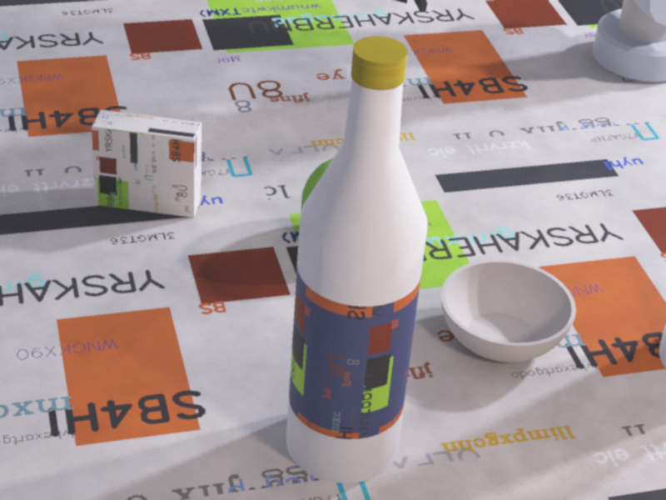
farther from camera (the bottle at (x=357, y=285) vs the box at (x=146, y=162)) ... the box
closer to camera (the spot at (x=375, y=325) vs the bowl at (x=507, y=309)) ... the spot at (x=375, y=325)
depth offset the spot at (x=658, y=13) relative to the spot at (x=559, y=342) ... 31 cm
the spot at (x=474, y=322) depth estimate ... 106 cm
depth reading for the spot at (x=93, y=148) ... 112 cm
sensor-to-spot at (x=513, y=194) distance ... 121 cm
